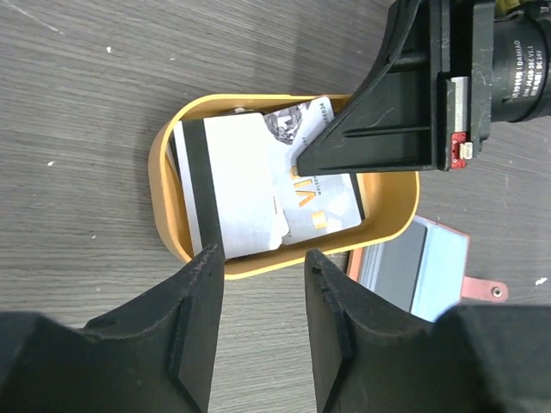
From the lens, the orange logo seen at x=306, y=200 is about 0.240 m away.
From the lens, the yellow oval tray seen at x=162, y=155 is about 0.196 m away.
Pixel x=38, y=261 sits 0.193 m from the camera.
Along the camera's viewing axis, pixel x=58, y=33 is 0.197 m out.
Pixel x=365, y=227 appears at a camera distance of 0.286 m.
